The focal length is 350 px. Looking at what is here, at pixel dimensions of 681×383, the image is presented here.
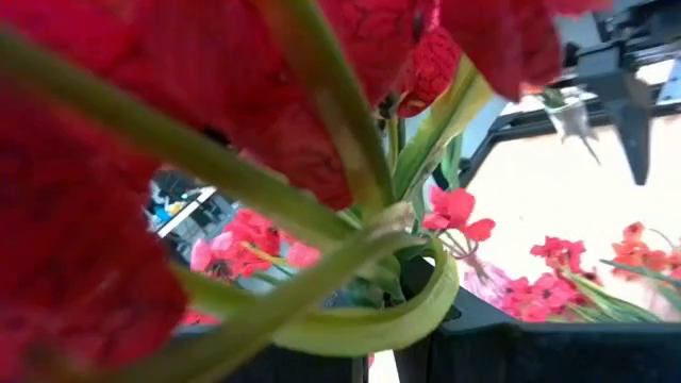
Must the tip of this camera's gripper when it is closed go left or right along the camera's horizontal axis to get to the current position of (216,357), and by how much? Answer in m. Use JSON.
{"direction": "left", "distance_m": 0.024}

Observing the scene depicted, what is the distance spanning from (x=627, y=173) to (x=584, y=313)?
0.26 m

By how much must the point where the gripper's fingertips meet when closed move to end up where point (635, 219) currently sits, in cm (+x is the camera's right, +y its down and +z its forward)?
(36.0, 1.2, 32.1)

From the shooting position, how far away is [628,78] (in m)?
0.22

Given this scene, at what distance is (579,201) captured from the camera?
505 mm

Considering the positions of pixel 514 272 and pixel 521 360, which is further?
pixel 514 272

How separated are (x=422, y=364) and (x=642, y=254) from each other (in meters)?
0.47

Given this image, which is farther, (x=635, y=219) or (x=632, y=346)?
(x=635, y=219)

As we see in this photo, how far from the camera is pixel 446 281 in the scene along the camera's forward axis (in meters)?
0.07

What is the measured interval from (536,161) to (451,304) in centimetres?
66.8

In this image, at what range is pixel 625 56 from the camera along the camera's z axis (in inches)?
8.69

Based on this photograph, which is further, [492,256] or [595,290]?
[492,256]

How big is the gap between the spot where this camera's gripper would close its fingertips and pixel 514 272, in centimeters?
43.7

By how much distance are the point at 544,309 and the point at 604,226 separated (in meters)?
0.17

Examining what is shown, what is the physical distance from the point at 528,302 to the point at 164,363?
0.43 meters

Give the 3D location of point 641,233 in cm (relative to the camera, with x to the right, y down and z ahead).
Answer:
(35.9, 4.6, 41.1)

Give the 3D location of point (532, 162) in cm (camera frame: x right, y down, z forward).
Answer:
(35.3, -6.2, 64.0)

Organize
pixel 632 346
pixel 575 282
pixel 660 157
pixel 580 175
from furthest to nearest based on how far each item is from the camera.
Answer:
1. pixel 580 175
2. pixel 660 157
3. pixel 575 282
4. pixel 632 346

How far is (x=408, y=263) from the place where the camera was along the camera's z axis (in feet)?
0.28

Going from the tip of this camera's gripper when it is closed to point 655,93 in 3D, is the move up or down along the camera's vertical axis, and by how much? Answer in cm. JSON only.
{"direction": "up", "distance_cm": 19.0}

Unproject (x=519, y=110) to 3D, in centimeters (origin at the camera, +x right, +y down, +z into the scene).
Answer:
(40.2, -19.5, 78.2)

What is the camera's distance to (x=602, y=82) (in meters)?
0.22

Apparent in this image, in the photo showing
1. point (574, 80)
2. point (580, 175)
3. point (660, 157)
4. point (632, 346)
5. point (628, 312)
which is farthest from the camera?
point (580, 175)

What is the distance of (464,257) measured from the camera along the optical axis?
0.41 meters

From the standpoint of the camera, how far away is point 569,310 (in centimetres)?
36.5

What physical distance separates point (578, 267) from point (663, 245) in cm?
9.9

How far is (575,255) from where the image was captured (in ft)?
1.29
